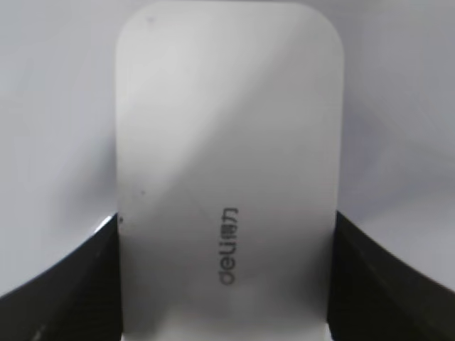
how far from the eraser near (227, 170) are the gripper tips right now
34 millimeters
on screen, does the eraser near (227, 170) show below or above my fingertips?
above
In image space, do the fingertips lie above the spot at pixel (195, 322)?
yes
